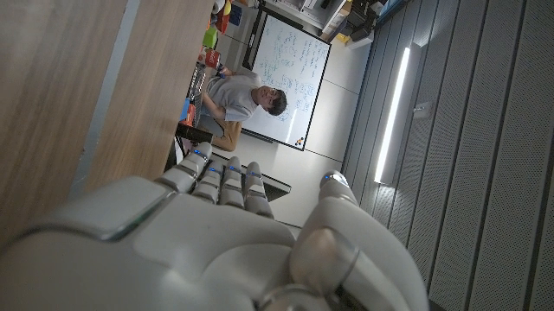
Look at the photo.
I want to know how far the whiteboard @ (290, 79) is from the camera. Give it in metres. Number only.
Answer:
2.04
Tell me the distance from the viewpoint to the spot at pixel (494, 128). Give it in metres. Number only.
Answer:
1.10
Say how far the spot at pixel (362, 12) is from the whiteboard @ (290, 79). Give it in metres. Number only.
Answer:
1.03
